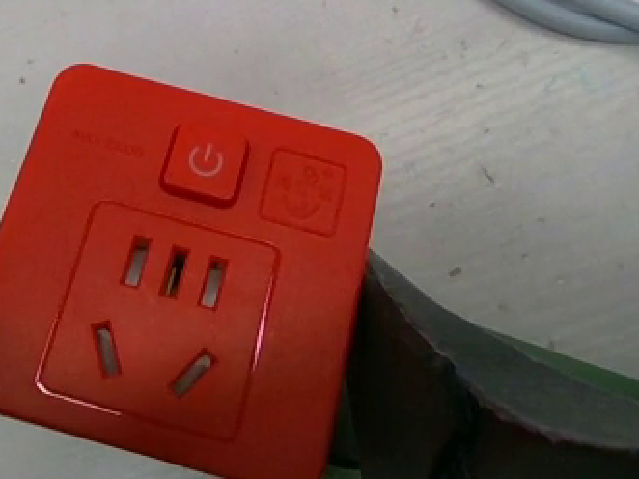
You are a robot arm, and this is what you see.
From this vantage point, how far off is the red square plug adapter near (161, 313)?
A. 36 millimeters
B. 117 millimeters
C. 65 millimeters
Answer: B
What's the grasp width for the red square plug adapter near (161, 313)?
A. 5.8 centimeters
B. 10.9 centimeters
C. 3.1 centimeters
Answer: A
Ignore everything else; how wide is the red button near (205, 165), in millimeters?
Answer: 12 millimeters
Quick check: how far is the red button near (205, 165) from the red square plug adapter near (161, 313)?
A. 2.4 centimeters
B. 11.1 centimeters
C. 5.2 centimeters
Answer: A
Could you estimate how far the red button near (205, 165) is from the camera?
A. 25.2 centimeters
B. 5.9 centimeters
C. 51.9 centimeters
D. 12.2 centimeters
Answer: D
